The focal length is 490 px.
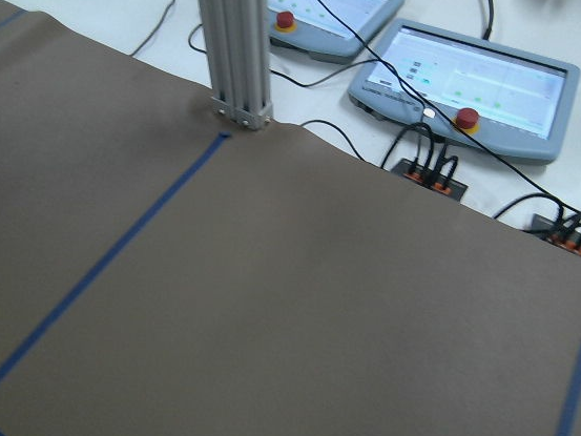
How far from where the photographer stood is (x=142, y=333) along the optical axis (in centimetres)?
41.3

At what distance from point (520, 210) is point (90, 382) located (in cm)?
52.2

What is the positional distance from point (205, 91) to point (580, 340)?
46.6 centimetres

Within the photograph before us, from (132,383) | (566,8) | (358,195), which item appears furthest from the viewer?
(566,8)

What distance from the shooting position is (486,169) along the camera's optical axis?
0.656 m

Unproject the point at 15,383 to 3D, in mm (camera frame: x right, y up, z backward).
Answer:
(-222, -134, -387)

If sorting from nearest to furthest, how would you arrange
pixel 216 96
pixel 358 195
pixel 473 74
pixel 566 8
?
pixel 358 195 → pixel 216 96 → pixel 473 74 → pixel 566 8

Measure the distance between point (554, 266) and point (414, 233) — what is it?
12.9cm

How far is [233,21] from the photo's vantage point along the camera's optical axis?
1.480 feet

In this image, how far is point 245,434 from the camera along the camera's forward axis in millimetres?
368

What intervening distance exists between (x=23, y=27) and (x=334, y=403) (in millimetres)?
645

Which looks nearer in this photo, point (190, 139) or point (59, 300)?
point (59, 300)

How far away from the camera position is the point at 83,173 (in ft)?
1.697

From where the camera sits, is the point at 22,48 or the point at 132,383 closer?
the point at 132,383

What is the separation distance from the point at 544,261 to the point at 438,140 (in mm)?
267

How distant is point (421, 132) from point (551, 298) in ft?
1.018

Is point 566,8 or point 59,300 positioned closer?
point 59,300

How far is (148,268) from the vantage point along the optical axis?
45.0 centimetres

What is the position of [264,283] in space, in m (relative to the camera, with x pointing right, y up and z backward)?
(-0.024, -0.059, -0.443)

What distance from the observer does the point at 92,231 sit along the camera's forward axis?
0.474 metres

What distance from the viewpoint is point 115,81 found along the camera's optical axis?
1.983 feet

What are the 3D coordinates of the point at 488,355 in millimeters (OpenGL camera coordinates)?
(163, -114, -405)

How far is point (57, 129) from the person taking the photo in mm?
555
